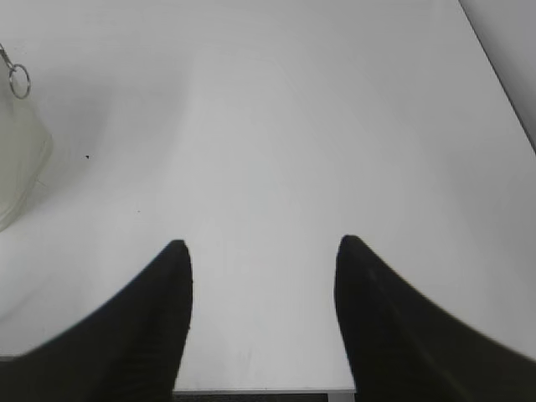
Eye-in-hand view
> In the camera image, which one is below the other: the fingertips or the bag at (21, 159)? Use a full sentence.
In the camera image, the fingertips are below the bag at (21, 159).
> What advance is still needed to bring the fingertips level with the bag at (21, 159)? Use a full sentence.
In the pointing direction, the distance still to close between the jaws and the bag at (21, 159) is 24.4 centimeters.
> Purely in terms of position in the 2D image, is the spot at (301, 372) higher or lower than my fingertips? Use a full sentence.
The spot at (301, 372) is lower in the 2D image.
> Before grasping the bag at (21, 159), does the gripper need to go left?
yes
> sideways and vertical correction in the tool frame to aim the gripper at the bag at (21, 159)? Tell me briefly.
You'd move 20.8 centimeters left and 5.5 centimeters down.
